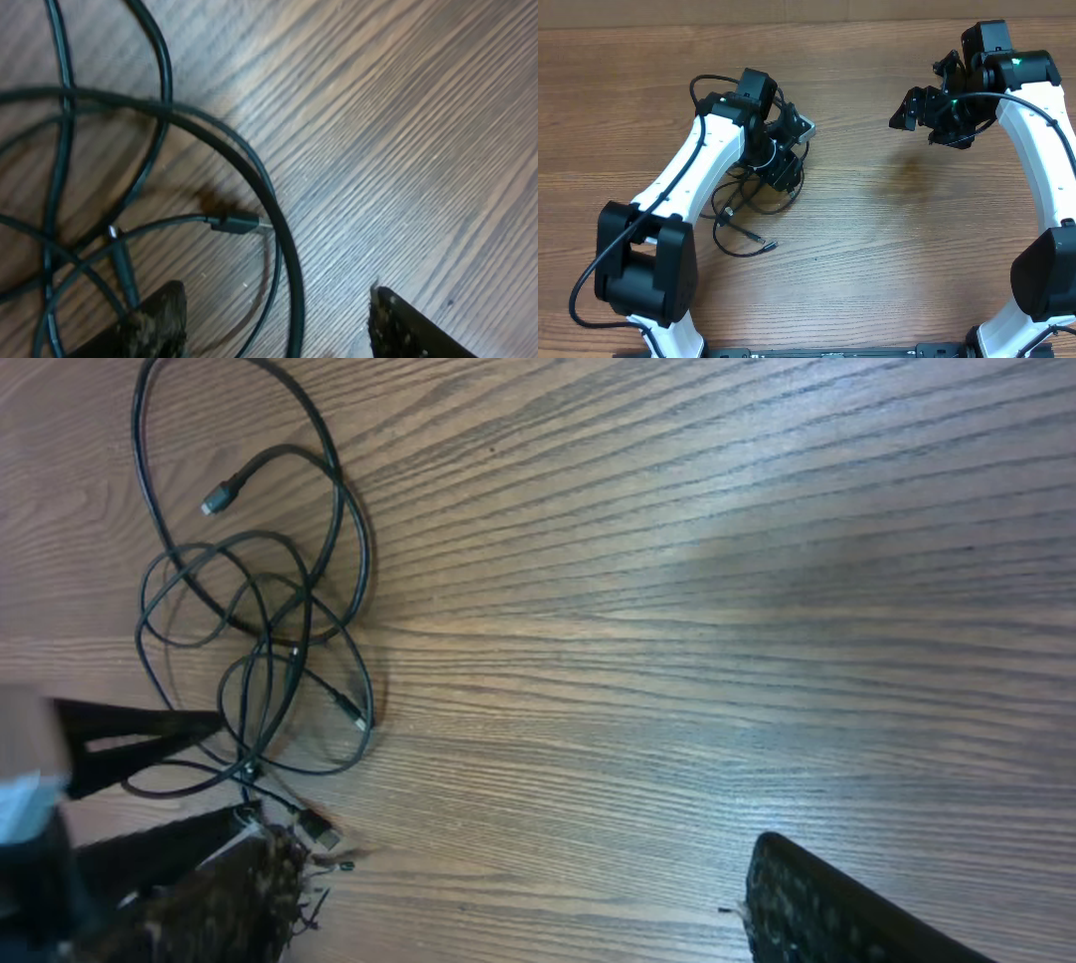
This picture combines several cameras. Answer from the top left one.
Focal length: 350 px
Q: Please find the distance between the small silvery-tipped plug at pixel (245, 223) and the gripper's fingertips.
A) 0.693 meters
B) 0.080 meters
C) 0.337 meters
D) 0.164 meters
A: B
